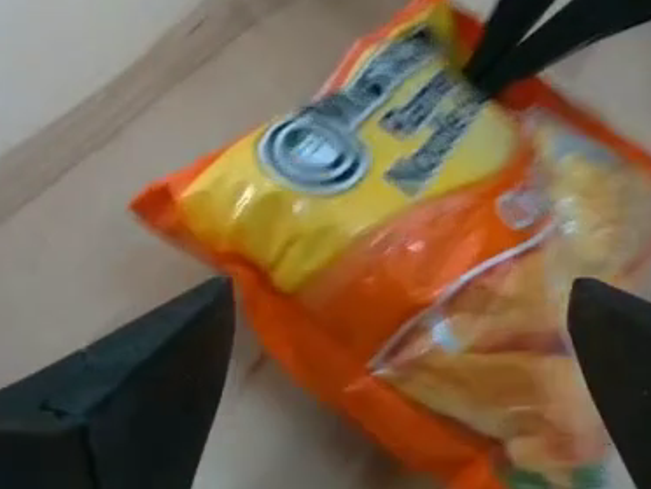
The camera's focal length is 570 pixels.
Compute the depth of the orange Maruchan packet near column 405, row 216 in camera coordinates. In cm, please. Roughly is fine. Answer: 12 cm
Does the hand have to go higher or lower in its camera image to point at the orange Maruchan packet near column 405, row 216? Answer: up
